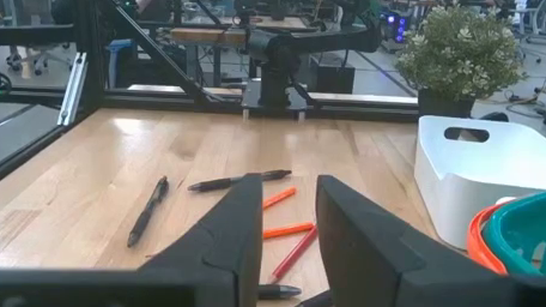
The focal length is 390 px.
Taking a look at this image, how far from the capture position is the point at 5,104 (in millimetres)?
741

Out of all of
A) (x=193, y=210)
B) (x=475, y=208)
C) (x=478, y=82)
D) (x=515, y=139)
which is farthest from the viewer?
(x=478, y=82)

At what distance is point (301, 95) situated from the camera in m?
0.772

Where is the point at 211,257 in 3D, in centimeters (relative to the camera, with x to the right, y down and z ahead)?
(-1.0, 1.7, 6.3)

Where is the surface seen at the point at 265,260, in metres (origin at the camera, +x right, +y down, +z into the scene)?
(-0.008, 0.099, 0.366)

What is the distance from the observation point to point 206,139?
0.624 meters

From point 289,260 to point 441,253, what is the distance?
0.304 metres

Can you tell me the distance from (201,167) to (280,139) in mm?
160

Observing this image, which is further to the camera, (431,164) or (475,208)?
(431,164)

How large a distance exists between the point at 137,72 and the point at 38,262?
666mm

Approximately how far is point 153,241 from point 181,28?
1864mm

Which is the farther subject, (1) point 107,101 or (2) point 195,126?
(1) point 107,101

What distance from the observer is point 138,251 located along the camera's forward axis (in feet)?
1.199

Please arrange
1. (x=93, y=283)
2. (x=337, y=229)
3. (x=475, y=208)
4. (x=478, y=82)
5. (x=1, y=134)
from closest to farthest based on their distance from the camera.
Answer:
(x=93, y=283), (x=337, y=229), (x=475, y=208), (x=478, y=82), (x=1, y=134)

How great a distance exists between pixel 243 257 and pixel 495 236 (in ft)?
0.816

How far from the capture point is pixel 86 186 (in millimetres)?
466

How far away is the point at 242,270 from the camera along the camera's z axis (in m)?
0.068

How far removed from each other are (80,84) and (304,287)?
1.882ft

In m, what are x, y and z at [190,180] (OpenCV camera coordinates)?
(-0.106, 0.034, 0.498)

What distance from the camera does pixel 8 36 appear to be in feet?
2.313

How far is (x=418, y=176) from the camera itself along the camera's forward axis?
1.680 feet

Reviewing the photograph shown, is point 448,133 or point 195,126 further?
point 195,126

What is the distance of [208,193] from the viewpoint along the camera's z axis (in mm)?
469
